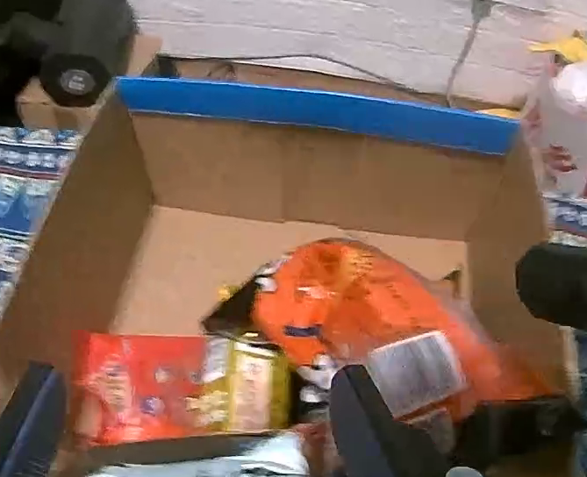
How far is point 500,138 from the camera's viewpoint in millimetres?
270

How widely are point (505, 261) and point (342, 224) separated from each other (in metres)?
0.117

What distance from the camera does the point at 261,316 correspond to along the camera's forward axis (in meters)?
0.230

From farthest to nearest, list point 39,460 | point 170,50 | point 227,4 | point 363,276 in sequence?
point 170,50 > point 227,4 > point 363,276 > point 39,460

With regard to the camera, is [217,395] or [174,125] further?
[174,125]

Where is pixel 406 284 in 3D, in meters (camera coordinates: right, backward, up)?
(0.041, -0.190, -0.016)

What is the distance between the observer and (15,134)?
0.379 m

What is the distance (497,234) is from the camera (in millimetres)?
288

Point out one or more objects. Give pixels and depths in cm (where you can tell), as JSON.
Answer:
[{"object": "cardboard box", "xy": [312, 178], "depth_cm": 32.0}, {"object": "orange snack bag", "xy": [374, 318], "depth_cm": 17.7}, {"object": "silver packet", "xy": [198, 467]}, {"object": "small carton", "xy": [43, 110], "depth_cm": 77.4}, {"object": "red packet", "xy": [128, 406], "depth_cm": 24.9}]

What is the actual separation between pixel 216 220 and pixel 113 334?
11.3 centimetres

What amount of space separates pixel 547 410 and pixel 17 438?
0.162 m

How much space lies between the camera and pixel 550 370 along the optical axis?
20.2cm

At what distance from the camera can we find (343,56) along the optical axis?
3.097 feet

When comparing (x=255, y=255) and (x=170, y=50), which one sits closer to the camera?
(x=255, y=255)

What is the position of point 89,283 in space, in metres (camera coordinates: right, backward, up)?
(-0.108, -0.271, -0.024)

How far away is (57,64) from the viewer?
28.19 inches

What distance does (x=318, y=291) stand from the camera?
21.4cm

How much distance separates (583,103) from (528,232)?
0.588 m
